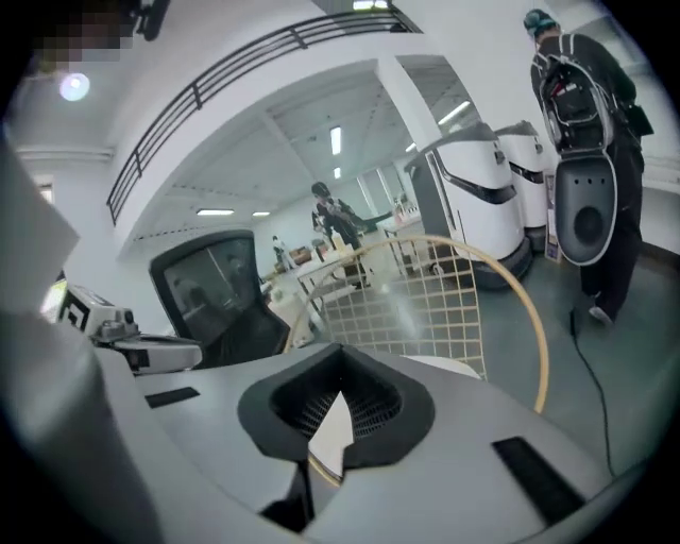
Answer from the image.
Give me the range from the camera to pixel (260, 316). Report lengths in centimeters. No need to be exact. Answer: 69 centimetres
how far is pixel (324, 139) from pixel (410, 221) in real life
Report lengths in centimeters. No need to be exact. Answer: 274 centimetres
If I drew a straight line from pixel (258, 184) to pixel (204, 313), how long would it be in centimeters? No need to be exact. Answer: 434 centimetres
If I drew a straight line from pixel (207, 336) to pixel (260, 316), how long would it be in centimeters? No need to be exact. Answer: 29 centimetres
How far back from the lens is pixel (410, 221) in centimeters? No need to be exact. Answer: 177 centimetres
